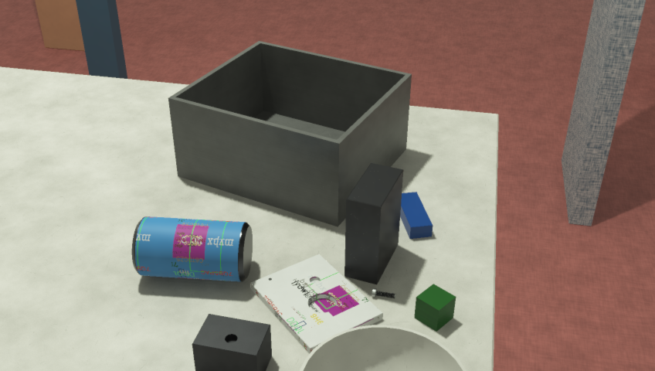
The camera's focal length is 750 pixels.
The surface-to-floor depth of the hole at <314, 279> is 0.4 centimetres.
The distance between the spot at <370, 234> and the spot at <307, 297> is 9.6 centimetres.
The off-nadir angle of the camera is 57°.
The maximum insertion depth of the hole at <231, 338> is 0.7 centimetres.
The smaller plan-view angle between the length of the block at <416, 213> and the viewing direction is 10°.
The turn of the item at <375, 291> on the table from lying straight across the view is 14°.
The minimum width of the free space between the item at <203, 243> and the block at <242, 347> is 7.8 centimetres.
